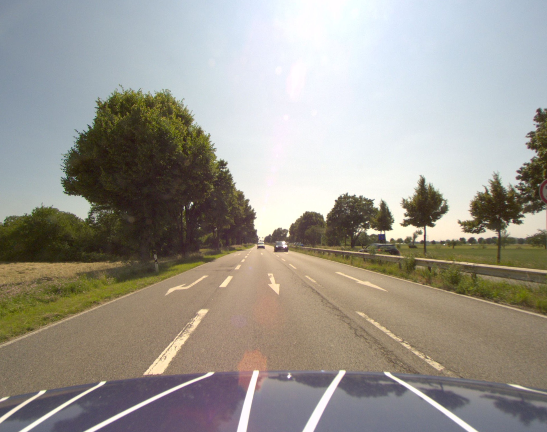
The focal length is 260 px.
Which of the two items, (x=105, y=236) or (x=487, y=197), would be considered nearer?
(x=487, y=197)

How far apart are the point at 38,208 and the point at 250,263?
3712 cm

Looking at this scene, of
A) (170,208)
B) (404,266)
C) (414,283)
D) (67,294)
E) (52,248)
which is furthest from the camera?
(52,248)

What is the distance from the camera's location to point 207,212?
29.9 metres

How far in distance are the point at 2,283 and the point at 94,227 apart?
2529cm

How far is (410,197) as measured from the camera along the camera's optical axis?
120 feet

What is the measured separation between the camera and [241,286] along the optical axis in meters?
9.62

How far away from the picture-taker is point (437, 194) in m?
33.7

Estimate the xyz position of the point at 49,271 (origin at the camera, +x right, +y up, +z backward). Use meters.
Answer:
(-21.59, -5.30, -22.71)

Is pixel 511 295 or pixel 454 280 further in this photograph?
pixel 454 280

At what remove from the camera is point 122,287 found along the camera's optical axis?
9.62m

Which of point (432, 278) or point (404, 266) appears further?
point (404, 266)

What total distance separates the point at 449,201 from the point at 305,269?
91.2 feet

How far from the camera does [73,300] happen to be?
753 cm

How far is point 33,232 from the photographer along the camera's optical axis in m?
33.5

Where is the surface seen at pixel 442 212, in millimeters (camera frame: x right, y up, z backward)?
(21082, 294, -33975)

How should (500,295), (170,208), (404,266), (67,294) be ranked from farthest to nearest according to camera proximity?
1. (170,208)
2. (404,266)
3. (67,294)
4. (500,295)

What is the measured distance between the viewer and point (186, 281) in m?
10.9

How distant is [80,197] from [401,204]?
119 feet

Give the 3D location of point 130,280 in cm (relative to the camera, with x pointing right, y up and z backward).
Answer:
(-694, -313, -1161)

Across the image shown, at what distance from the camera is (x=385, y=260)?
12.9 metres

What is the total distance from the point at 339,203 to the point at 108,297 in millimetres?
50814

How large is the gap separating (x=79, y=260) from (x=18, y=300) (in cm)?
3426
